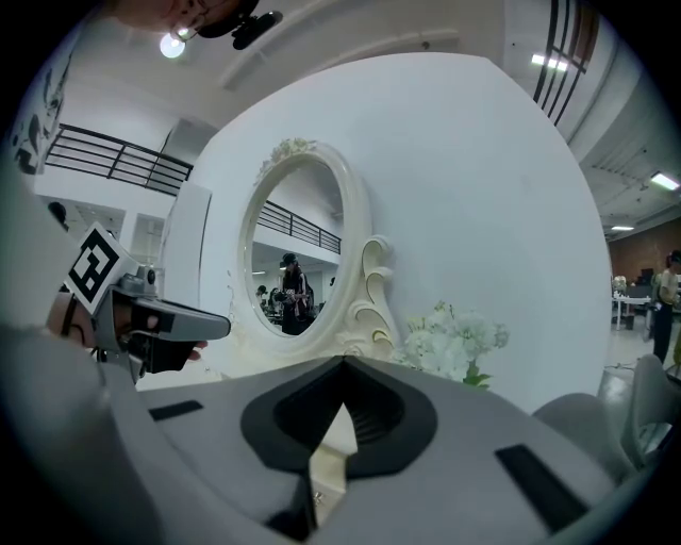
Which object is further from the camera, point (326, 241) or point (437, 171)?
point (326, 241)

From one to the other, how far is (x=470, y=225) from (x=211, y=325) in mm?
440

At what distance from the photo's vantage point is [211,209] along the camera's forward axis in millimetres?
923

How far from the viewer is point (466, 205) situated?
0.883 feet

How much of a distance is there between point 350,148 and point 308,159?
0.456 ft

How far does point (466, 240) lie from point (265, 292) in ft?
1.926

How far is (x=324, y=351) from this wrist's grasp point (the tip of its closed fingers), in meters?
0.273

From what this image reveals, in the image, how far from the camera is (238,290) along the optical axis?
0.528 meters

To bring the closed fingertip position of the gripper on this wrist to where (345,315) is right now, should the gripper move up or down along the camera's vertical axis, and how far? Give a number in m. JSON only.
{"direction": "down", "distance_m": 0.035}

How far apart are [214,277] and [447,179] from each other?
107.4 centimetres

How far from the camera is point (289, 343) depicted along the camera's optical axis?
38.1 cm

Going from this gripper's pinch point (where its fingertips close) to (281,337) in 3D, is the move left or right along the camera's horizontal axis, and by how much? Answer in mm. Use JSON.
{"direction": "left", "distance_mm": 162}

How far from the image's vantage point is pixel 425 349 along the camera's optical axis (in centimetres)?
17.1

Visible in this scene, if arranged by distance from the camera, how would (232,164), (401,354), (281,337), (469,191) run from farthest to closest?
(232,164), (281,337), (469,191), (401,354)

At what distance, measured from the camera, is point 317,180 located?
0.449 meters

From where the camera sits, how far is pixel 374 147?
371 millimetres

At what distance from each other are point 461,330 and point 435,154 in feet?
1.266

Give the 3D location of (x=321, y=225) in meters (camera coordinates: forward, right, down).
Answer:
(0.437, -0.058, -0.132)

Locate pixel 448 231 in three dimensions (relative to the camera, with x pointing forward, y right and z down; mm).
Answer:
(282, 211, -81)

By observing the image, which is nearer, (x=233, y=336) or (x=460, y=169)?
(x=460, y=169)

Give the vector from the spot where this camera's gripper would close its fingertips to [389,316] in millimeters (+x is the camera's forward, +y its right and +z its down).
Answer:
(180, 95, 29)

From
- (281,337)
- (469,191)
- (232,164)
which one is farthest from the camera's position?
(232,164)

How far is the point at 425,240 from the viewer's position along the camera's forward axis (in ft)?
0.988

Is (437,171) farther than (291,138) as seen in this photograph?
No

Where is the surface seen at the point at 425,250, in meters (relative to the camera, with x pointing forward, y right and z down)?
(0.299, 0.164, -0.043)

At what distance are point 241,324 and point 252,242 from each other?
0.317 metres

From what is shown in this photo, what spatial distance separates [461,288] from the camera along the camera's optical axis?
0.262m
